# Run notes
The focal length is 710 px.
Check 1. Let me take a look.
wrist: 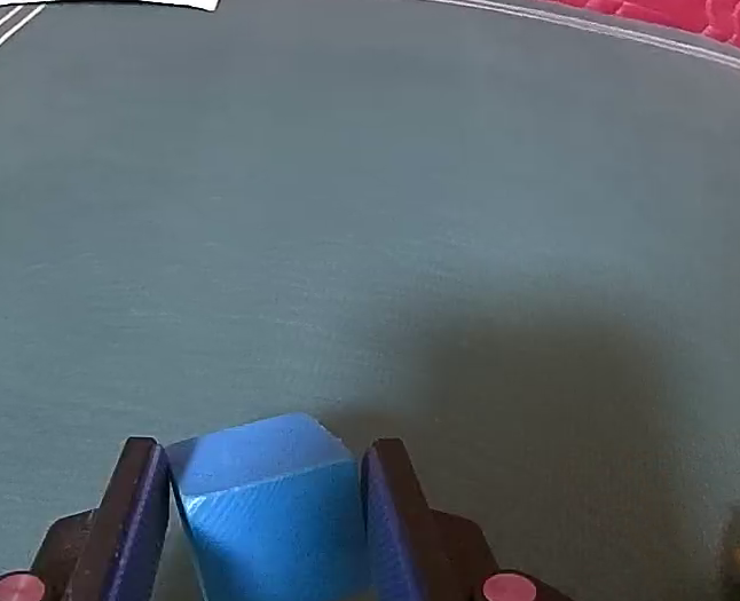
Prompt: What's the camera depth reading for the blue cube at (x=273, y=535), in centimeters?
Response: Along the camera's viewing axis, the blue cube at (x=273, y=535) is 10.7 centimeters out.

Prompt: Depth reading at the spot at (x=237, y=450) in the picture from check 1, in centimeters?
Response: The z-distance from the camera to the spot at (x=237, y=450) in the picture from check 1 is 11.6 centimeters.

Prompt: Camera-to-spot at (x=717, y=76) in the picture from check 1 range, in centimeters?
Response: The camera sees the spot at (x=717, y=76) in the picture from check 1 at a depth of 42.2 centimeters.

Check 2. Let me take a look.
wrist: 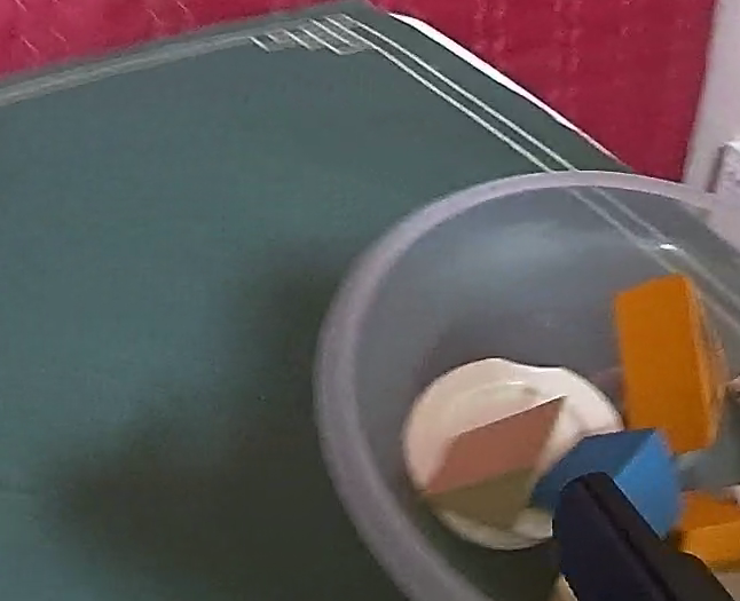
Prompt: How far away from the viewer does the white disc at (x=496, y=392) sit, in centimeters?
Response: The estimated depth of the white disc at (x=496, y=392) from the camera is 21.7 centimeters.

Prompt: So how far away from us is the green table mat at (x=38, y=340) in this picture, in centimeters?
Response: Seen from the camera, the green table mat at (x=38, y=340) lies at a depth of 25.9 centimeters.

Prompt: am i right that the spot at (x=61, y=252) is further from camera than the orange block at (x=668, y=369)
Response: Yes

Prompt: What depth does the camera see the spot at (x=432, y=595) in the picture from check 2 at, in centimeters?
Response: The spot at (x=432, y=595) in the picture from check 2 lies at roughly 15.8 centimeters from the camera.

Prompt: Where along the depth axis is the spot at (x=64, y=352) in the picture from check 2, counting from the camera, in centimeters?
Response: The depth of the spot at (x=64, y=352) in the picture from check 2 is 25.5 centimeters.

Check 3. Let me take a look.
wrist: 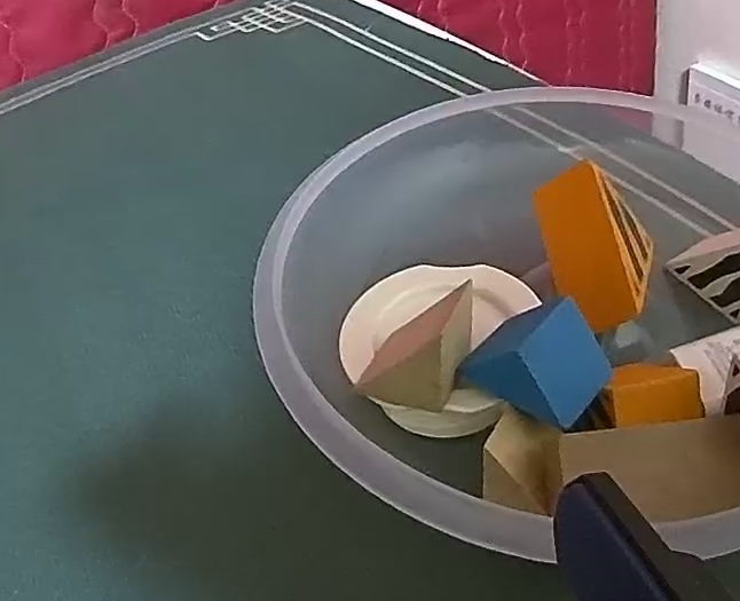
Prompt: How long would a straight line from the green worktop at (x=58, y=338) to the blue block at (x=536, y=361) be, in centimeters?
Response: The direct distance between the green worktop at (x=58, y=338) and the blue block at (x=536, y=361) works out to 19.4 centimeters.

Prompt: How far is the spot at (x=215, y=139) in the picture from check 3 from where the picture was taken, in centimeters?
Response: Relative to the camera, the spot at (x=215, y=139) in the picture from check 3 sits at a depth of 37.6 centimeters.

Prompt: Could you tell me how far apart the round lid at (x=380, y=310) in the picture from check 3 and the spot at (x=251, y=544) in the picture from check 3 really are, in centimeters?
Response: In the real scene, the round lid at (x=380, y=310) in the picture from check 3 and the spot at (x=251, y=544) in the picture from check 3 are separated by 8.5 centimeters, point to point.

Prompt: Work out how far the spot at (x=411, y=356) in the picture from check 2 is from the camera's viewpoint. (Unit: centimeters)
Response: The z-distance from the camera to the spot at (x=411, y=356) in the picture from check 2 is 24.2 centimeters.

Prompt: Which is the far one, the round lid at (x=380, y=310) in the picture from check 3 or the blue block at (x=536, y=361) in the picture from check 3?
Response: Of the round lid at (x=380, y=310) in the picture from check 3 and the blue block at (x=536, y=361) in the picture from check 3, the one farther from the camera is the round lid.

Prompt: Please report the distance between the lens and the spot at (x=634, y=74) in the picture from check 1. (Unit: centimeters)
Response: The spot at (x=634, y=74) in the picture from check 1 lies at roughly 39.3 centimeters from the camera.

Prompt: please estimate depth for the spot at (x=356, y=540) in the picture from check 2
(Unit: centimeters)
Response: The spot at (x=356, y=540) in the picture from check 2 has a depth from the camera of 20.4 centimeters.

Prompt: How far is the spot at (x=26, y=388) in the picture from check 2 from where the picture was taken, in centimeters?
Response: The distance from the camera to the spot at (x=26, y=388) in the picture from check 2 is 24.0 centimeters.

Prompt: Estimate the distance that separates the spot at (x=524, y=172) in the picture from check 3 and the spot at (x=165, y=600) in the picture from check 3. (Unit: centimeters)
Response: As the crow flies, the spot at (x=524, y=172) in the picture from check 3 to the spot at (x=165, y=600) in the picture from check 3 is 22.7 centimeters.

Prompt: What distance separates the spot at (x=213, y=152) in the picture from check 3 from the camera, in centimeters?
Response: Looking through the camera, the spot at (x=213, y=152) in the picture from check 3 is about 36.7 centimeters away.

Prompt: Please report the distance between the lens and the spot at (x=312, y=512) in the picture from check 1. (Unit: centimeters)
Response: The distance between the lens and the spot at (x=312, y=512) in the picture from check 1 is 10.8 centimeters.

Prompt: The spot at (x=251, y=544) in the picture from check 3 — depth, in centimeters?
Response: The picture puts the spot at (x=251, y=544) in the picture from check 3 at a depth of 19.8 centimeters.

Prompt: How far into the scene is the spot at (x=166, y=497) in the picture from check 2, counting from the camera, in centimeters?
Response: The camera is separated from the spot at (x=166, y=497) in the picture from check 2 by 21.1 centimeters.

